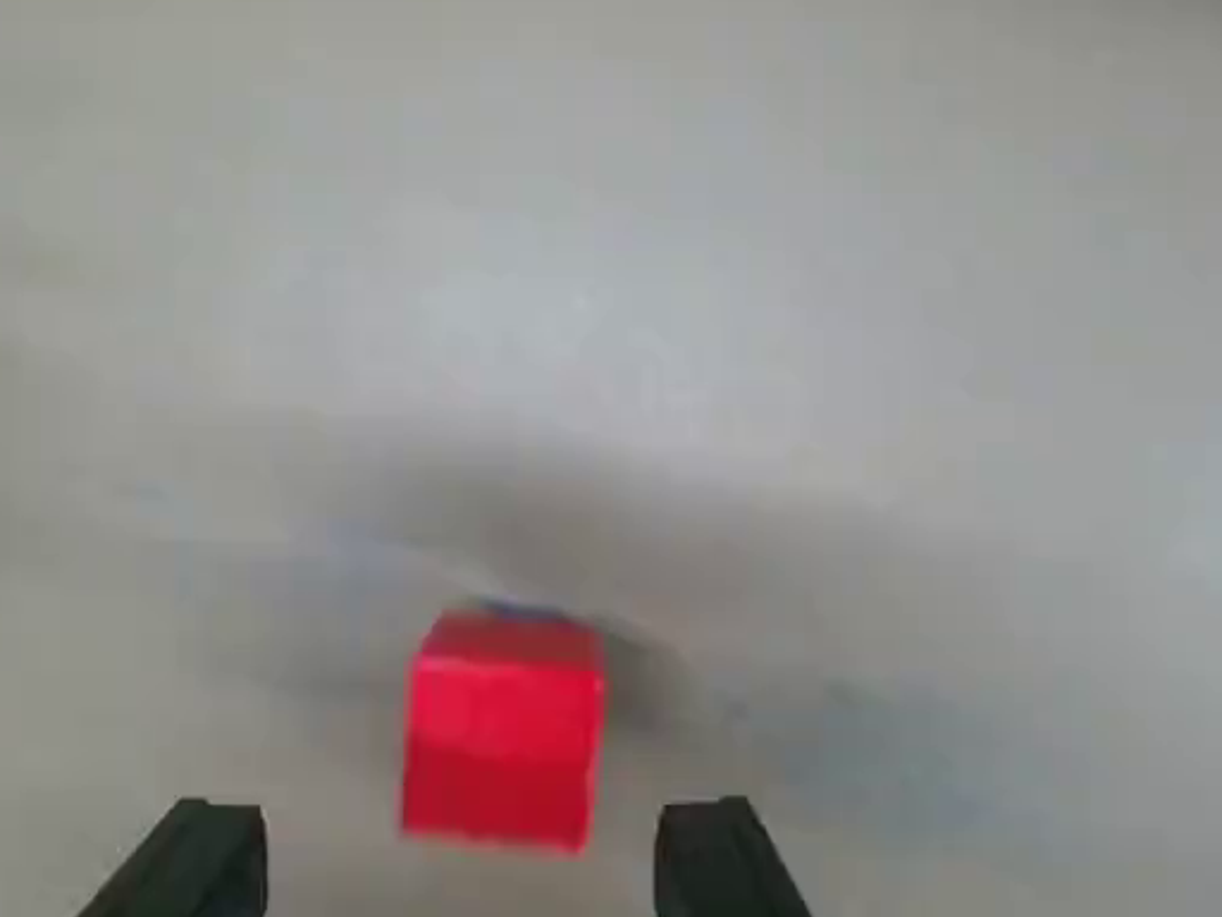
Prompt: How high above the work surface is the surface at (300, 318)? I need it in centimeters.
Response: Around 0.0 cm

